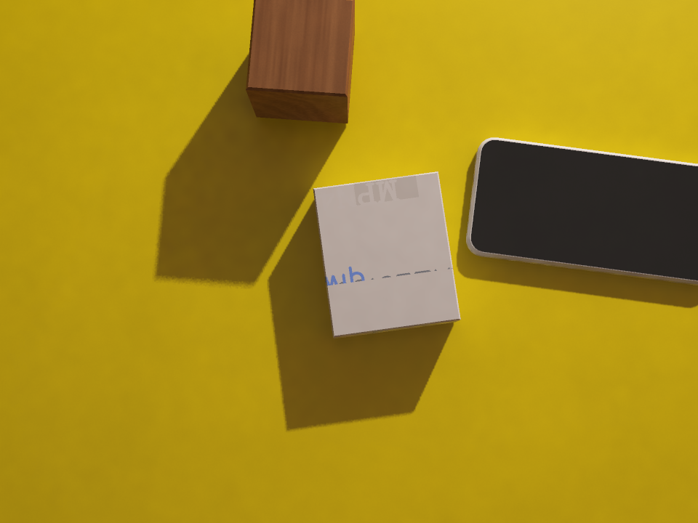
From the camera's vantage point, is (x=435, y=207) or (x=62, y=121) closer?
(x=435, y=207)

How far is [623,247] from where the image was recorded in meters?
0.502

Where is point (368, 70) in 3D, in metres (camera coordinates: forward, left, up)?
(0.523, -0.012, 0.115)

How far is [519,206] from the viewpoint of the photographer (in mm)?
505

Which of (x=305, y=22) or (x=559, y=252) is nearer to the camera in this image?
(x=305, y=22)

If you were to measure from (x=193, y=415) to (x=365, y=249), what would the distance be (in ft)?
0.454

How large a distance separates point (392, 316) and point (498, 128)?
134mm

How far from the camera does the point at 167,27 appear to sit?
0.527 m

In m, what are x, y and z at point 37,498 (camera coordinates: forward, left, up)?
(0.495, 0.178, -0.135)

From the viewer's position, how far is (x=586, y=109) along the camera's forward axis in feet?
1.706

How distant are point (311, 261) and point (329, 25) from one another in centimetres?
13.5

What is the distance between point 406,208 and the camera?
485mm

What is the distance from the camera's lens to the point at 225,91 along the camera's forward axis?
0.522 meters

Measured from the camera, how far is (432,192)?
0.486 meters

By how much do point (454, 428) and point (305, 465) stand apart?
3.47 inches

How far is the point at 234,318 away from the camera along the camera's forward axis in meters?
0.506

